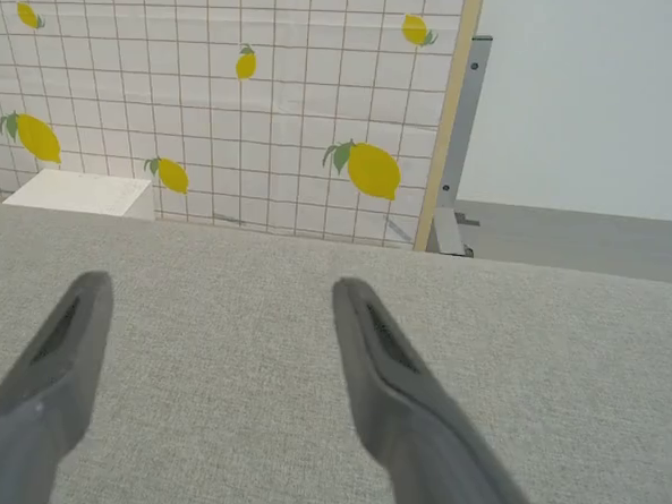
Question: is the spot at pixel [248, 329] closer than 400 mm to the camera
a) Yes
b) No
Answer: a

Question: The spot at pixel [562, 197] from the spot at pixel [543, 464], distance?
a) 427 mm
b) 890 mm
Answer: b

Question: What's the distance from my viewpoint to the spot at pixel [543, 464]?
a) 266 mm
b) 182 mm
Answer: a

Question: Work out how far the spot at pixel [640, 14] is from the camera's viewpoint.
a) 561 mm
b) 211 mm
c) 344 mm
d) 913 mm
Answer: d

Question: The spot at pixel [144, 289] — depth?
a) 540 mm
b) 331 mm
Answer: b

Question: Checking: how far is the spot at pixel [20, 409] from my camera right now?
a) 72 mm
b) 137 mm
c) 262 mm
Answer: a

